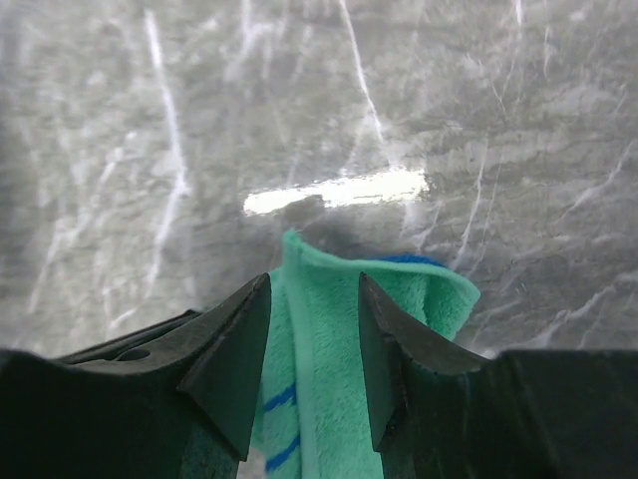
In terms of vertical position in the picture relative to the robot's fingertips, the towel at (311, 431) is further down.
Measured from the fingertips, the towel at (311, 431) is 8 centimetres away.
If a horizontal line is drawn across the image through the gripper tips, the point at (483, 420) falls below it.
